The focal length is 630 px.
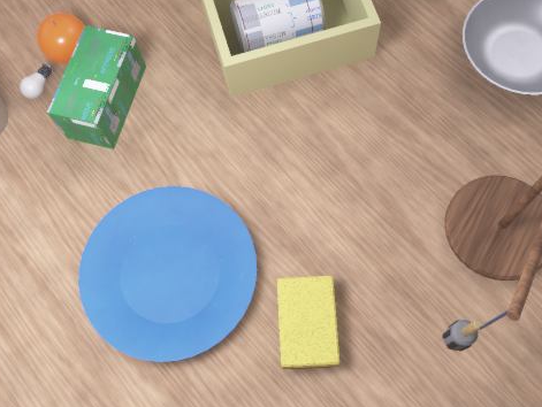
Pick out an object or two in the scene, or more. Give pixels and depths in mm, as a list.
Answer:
- bulb [36, 82]: 827 mm
- sponge [307, 322]: 700 mm

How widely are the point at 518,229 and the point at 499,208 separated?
0.032 m

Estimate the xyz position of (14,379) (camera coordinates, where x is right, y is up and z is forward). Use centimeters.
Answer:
(-29.4, -20.2, 72.4)

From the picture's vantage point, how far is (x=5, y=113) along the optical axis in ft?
2.713

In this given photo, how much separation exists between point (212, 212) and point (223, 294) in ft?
0.334

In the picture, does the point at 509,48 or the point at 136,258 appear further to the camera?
the point at 509,48

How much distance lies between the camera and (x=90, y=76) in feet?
2.531

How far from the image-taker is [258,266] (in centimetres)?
75.6

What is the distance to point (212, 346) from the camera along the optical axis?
2.320ft

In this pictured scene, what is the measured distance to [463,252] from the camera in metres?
0.736

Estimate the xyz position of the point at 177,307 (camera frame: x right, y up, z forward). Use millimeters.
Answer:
(-109, -122, 739)

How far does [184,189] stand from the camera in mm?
773

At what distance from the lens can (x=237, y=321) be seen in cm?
71.5

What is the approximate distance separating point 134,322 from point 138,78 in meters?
0.324

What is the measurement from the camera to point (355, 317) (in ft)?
2.394

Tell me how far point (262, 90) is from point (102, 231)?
0.277 m
